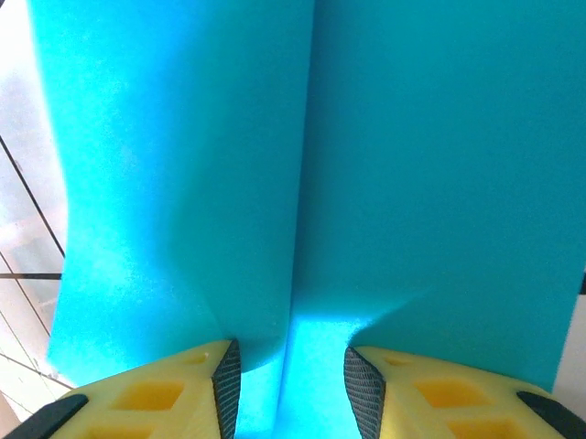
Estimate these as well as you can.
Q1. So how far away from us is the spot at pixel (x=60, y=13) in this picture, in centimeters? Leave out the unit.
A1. 9.0

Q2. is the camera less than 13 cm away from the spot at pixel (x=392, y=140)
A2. Yes

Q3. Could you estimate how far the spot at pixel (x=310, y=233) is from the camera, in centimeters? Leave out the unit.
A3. 7.9

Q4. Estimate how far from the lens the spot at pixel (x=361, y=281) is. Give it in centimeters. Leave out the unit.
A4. 7.7

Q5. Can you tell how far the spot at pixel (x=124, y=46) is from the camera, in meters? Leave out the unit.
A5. 0.083

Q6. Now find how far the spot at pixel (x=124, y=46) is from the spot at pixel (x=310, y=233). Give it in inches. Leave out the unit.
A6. 2.4

